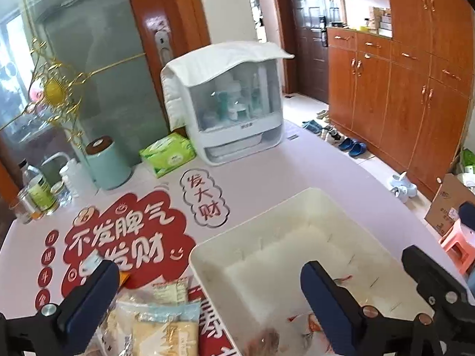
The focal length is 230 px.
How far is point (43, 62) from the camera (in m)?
0.413
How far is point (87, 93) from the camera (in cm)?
52.5
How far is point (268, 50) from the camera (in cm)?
43.6
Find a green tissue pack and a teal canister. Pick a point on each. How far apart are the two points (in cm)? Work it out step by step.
Green tissue pack: pixel (173, 150), depth ~ 58.4 cm
Teal canister: pixel (109, 169), depth ~ 57.0 cm
Gap in the image plane ~ 18.0 cm
Depth gap = 58.4 - 57.0 = 1.4 cm
Distance = sqrt(gap in the image plane**2 + depth gap**2) = sqrt(18.0**2 + 1.4**2) = 18.1 cm
